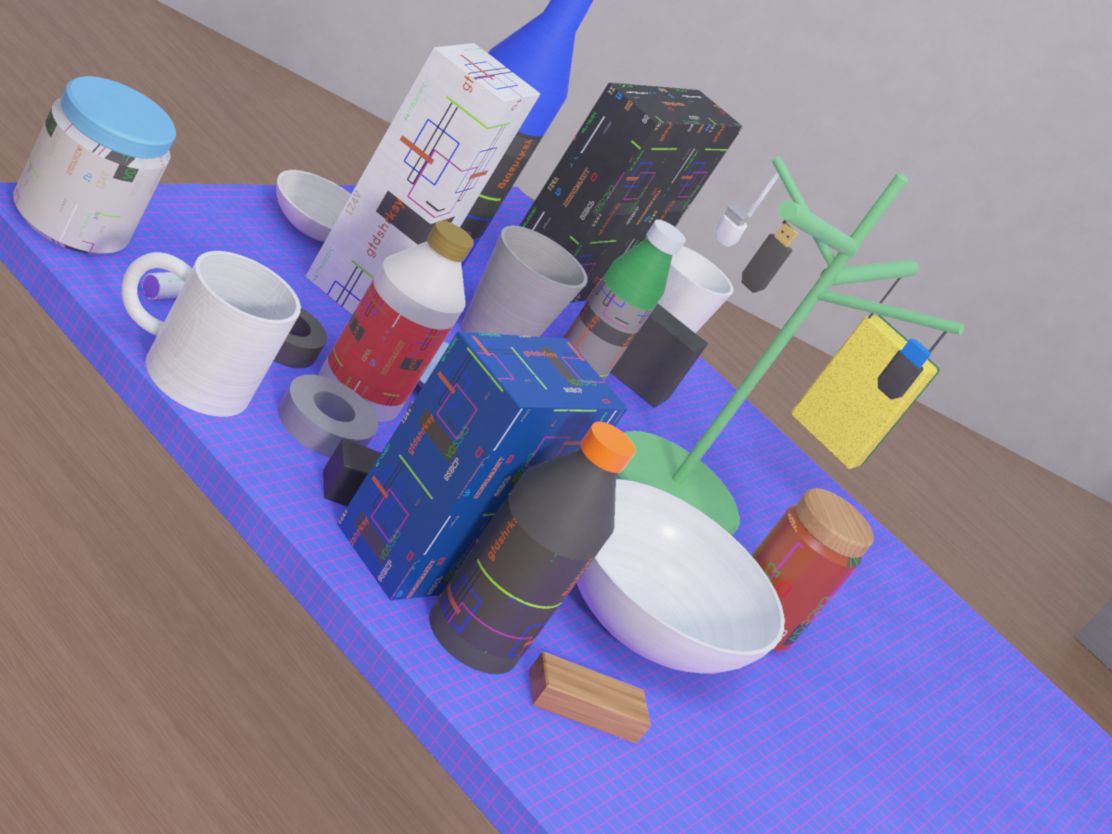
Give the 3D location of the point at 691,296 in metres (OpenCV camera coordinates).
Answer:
(0.123, -0.109, 1.461)

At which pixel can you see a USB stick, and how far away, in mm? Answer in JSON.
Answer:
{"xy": [768, 259], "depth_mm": 1093}

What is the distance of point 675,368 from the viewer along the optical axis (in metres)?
1.42

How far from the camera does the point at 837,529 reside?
115.3cm

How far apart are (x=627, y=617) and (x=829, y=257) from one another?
33.9 centimetres

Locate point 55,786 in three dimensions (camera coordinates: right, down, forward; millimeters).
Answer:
(-595, 439, 1918)

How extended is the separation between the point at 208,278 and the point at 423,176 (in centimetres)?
21.2

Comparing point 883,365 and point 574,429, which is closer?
point 574,429

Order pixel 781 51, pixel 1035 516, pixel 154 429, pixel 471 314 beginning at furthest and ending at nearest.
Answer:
pixel 1035 516
pixel 781 51
pixel 471 314
pixel 154 429

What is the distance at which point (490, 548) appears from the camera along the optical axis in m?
0.97

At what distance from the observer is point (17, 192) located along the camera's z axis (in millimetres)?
1122

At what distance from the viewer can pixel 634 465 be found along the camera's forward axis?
1.29 meters

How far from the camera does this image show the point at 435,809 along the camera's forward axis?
88.06 inches

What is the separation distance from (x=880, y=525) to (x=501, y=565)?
0.63m

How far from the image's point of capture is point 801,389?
166.24 inches

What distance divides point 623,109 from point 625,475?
334 millimetres

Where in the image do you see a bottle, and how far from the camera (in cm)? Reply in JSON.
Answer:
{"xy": [625, 298], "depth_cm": 133.1}

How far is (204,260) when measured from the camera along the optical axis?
3.446ft

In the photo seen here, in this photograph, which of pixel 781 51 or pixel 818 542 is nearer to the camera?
pixel 818 542
